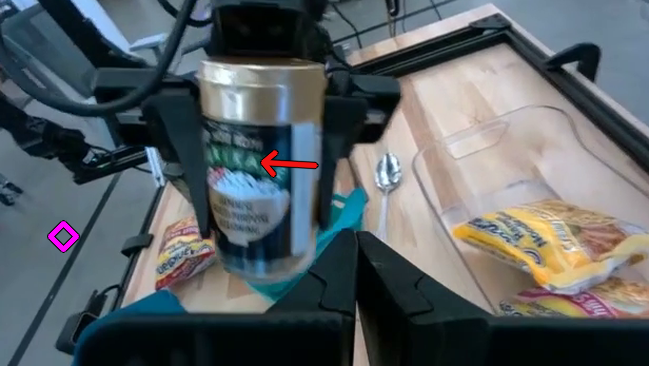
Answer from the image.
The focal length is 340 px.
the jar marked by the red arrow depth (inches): 6.2
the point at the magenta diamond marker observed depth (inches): 86.2
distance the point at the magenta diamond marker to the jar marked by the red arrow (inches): 104.4
